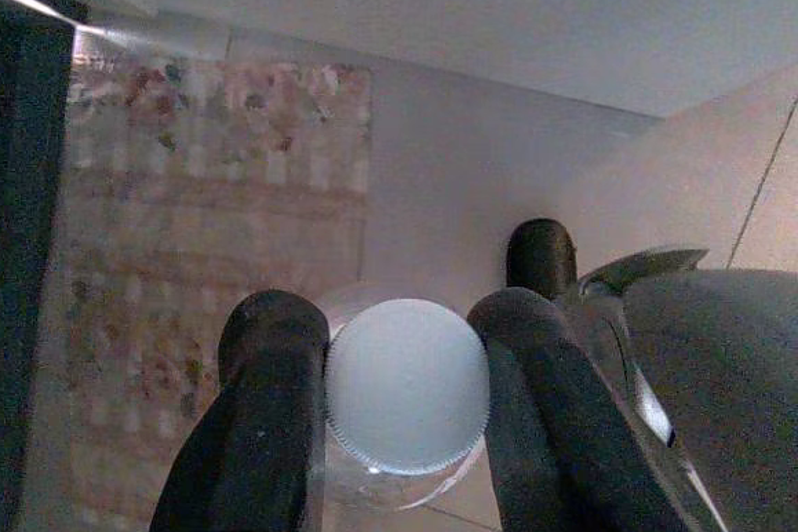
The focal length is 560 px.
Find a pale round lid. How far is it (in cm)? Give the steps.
Pixel: (407, 368)
Endpoints: (407, 299), (407, 473)
Size in the image = 473 - 299 = 174 px
Real size ≈ 2.8 cm
Depth = focal length * real size / size in the image = 560 * 2.8 / 174 = 9.0 cm
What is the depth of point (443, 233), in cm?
63.7
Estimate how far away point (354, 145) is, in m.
0.64
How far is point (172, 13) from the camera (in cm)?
64.8
